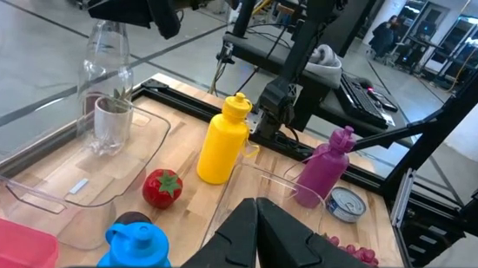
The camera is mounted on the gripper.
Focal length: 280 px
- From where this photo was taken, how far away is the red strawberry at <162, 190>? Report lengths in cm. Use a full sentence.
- In this image, the depth of the red strawberry at <162, 190> is roughly 46.3cm.
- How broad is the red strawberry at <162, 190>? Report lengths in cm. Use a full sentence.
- The real-world width of the red strawberry at <162, 190> is close to 6.6cm.
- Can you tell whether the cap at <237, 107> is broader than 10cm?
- No.
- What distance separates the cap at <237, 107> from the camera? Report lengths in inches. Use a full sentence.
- The z-distance from the camera to the cap at <237, 107> is 19.7in.
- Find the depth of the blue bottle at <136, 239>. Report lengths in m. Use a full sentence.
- Relative to the camera, the blue bottle at <136, 239> sits at a depth of 0.220m.
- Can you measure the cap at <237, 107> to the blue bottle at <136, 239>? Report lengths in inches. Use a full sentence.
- As the crow flies, the cap at <237, 107> to the blue bottle at <136, 239> is 13.1in.
